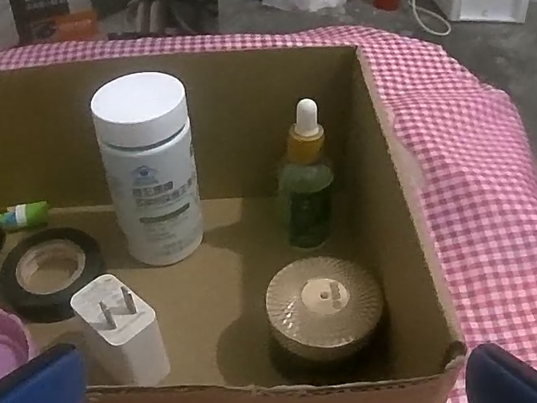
Prompt: In a selfie-style mirrored version of this photo, is the black tape roll at (50, 269) on the left side?
Response: no

Prompt: Suppose the image is mirrored top-to-bottom; is the green dropper bottle at (308, 180) then positioned higher in it than the gold-lidded jar at (323, 317)?
Response: no

Prompt: Want the white charger at (121, 329) closer to the image centre? Push it from which side, left or right?
Response: left

Prompt: Gust hitting the white bottle at (148, 165) on its outward-facing side: would it move left or right in the photo?
Response: right

